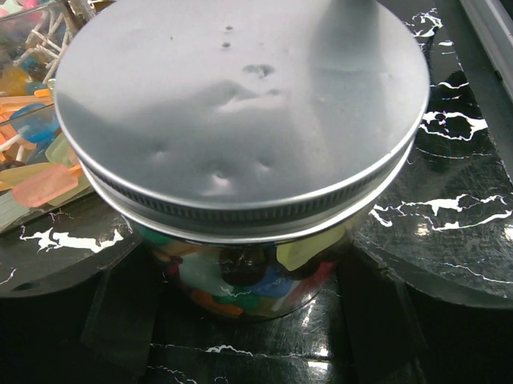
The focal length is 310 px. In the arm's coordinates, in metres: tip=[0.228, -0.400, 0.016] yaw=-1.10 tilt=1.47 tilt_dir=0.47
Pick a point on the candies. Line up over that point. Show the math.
Candies: at (241, 283)
Where the gripper would land: (253, 235)
Gap right in the image ≈ 0.000 m
Gap up in the image ≈ -0.042 m
Image right, in the arm's axes = (cos(yaw), sin(yaw)) = (cos(-1.10), sin(-1.10)) = (0.454, -0.891)
Image up, in the arm's axes = (-sin(yaw), cos(yaw)) = (0.891, 0.454)
Move = gap right × image right + gap up × image up = 0.000 × (0.454, -0.891) + (-0.042) × (0.891, 0.454) = (-0.037, -0.019) m
Goal = tip + move = (0.228, -0.400) + (-0.037, -0.019) = (0.191, -0.419) m
Length of the move = √((-0.037)² + (-0.019)²) = 0.042 m
Lined up to begin with (within 0.02 m)? 0.042 ≥ 0.02, so no
